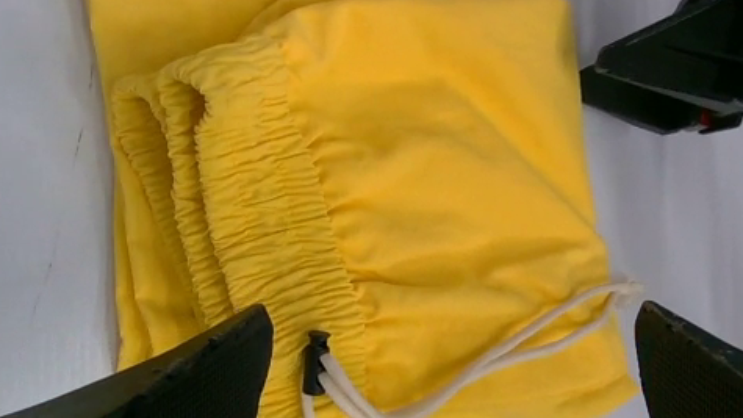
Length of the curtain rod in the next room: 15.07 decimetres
<question>sideways offset the pale drawstring at 471,373 vs gripper
(Unit: m)</question>
<answer>right 0.011</answer>
<question>left/right distance from the fingertips to the waistband at 251,221
(Unit: m)</question>
<answer>left 0.072</answer>
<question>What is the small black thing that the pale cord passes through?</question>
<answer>It looks like a cord lock, a small toggle for holding a drawstring.</answer>
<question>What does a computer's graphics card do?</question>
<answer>It processes and produces the images that a computer shows on its screen.</answer>
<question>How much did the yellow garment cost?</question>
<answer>I can't tell from the photo.</answer>
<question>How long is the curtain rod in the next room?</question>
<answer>15.07 decimetres</answer>
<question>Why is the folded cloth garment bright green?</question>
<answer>It isn't green; it's yellow.</answer>
